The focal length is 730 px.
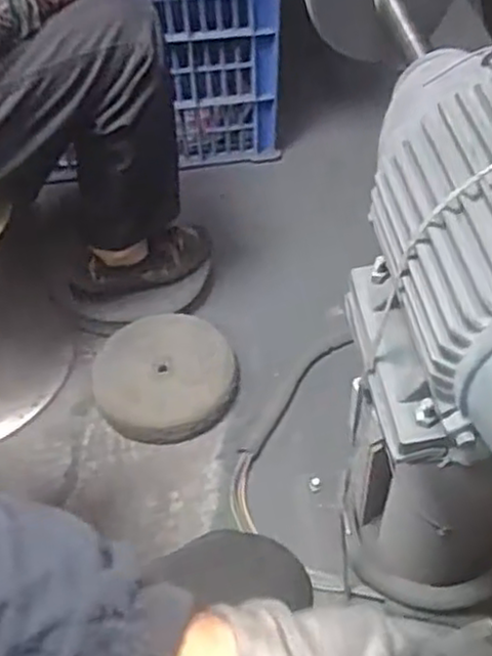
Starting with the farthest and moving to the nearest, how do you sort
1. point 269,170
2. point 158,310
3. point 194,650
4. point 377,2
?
point 269,170
point 158,310
point 377,2
point 194,650

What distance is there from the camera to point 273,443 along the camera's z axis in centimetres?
113.8

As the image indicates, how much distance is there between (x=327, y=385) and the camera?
119.0 cm

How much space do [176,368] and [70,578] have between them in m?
0.797

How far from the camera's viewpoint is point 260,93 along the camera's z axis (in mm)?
1489

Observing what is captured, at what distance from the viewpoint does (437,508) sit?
0.886 meters

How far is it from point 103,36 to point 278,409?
0.598 m

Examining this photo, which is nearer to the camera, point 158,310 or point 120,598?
point 120,598

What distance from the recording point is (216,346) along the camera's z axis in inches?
47.23

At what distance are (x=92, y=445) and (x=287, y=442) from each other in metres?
0.301

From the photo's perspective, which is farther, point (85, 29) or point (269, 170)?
point (269, 170)

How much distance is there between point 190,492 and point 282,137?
837mm

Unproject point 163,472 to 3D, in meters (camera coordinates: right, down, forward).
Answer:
(-0.120, 0.220, 1.137)

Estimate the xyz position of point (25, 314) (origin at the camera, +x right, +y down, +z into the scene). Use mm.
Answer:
(-366, -22, 1302)

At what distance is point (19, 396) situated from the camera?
1.212 metres

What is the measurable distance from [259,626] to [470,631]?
29.9 centimetres

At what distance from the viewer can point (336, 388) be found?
1179mm

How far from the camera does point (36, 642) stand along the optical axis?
38.9 centimetres

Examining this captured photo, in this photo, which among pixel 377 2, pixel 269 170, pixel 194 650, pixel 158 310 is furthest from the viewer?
pixel 269 170

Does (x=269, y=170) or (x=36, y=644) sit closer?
(x=36, y=644)

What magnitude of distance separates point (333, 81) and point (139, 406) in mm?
784

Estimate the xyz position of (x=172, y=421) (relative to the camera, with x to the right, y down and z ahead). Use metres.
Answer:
(-0.108, 0.145, 1.155)

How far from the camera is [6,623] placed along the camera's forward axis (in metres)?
0.385
